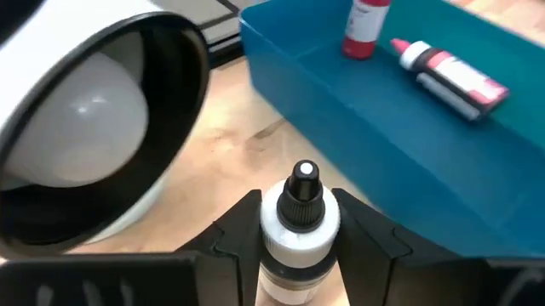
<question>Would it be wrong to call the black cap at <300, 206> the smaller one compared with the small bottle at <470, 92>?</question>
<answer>no</answer>
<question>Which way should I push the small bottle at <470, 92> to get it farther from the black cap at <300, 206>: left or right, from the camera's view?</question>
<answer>right</answer>
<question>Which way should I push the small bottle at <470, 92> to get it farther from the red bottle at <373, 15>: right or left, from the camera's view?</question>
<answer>right</answer>
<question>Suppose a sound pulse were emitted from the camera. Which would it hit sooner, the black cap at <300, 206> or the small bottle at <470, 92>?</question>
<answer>the black cap</answer>
